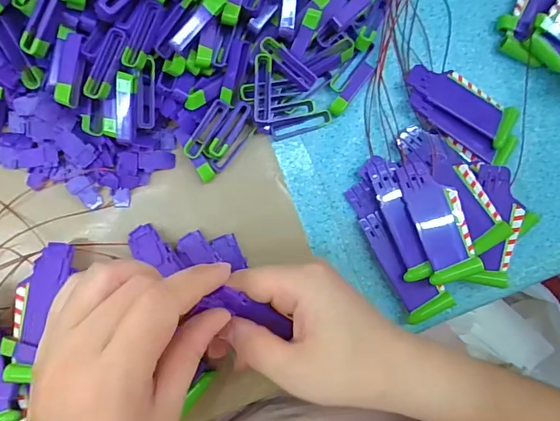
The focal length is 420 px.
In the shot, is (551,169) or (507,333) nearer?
(551,169)

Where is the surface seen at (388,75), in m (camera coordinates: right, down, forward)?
(0.085, -0.106, 0.330)

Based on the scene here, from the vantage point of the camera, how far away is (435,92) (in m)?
0.322

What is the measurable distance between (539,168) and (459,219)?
0.095 metres

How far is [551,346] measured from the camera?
729mm

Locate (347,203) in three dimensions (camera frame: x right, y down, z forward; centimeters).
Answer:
(5.3, -0.6, 32.9)

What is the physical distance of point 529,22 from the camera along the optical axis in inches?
12.69

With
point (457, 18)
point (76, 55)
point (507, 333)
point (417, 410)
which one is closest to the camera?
point (417, 410)

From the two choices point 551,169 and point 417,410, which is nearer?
point 417,410

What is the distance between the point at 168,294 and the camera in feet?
0.592

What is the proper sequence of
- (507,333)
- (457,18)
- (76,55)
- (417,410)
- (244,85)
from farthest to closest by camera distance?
(507,333) > (457,18) > (244,85) > (76,55) > (417,410)

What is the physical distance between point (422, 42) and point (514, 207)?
14.5 cm

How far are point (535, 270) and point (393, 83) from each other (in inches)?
7.42

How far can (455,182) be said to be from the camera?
310mm

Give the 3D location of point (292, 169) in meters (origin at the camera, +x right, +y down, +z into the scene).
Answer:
(0.010, -0.032, 0.327)

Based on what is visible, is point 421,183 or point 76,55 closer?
point 76,55

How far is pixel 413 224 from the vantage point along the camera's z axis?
1.018 ft

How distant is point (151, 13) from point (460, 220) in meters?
0.258

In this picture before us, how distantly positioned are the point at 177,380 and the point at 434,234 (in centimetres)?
20.5

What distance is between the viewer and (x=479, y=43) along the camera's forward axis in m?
0.334

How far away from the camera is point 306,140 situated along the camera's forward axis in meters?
0.328

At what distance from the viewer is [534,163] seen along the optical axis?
0.338 meters

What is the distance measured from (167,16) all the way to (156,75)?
40 millimetres
